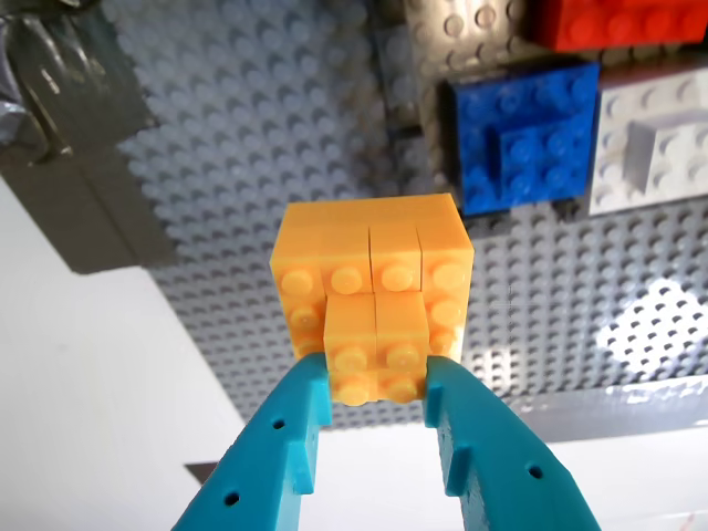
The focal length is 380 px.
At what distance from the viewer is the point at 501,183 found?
94 millimetres

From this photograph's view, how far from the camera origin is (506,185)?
0.093 m
